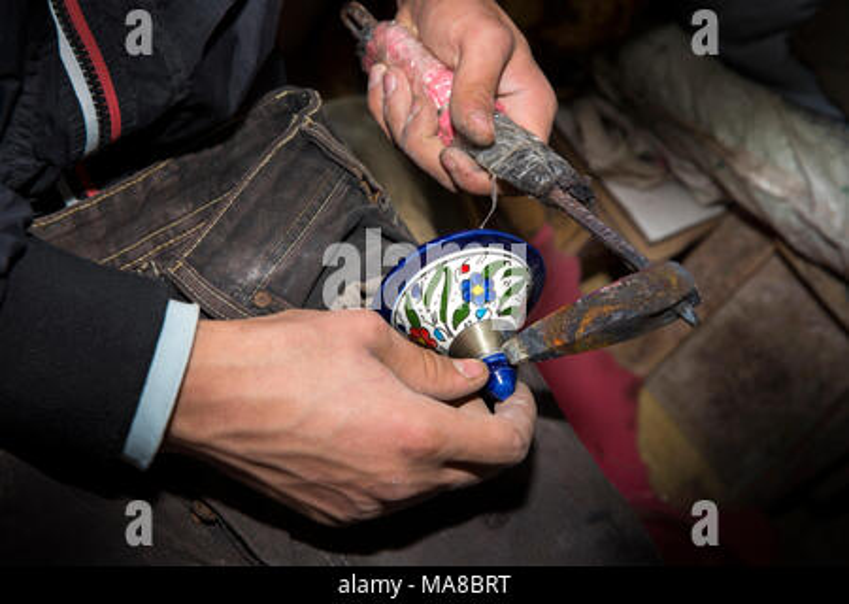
Prompt: So how far away from us is the pointed metal tool seen at (x=608, y=316) in this picture?
Response: 347 millimeters

Prompt: The light blue shirt cuff seen at (x=161, y=384) — depth?
Response: 315 millimeters

Prompt: Range to the ceramic bowl?
Response: 396 millimeters

Prompt: Estimate, in the real 3D scene, the distance from the ceramic bowl seen at (x=466, y=297) to the pointed metal tool seen at (x=608, y=316).
Response: 80 millimeters

Prompt: depth of the point at (x=149, y=504)
Response: 403 millimeters

Prompt: If I drew a straight line from the point at (x=249, y=182) to the light blue shirt cuff seen at (x=161, y=384), how long would it be?
Response: 162 millimeters

Prompt: which is deeper the point at (x=249, y=182) or the point at (x=95, y=418)
Response: the point at (x=249, y=182)

Prompt: Estimate the real-world distance between the point at (x=274, y=421) and the point at (x=95, y=418).
Response: 73 millimeters

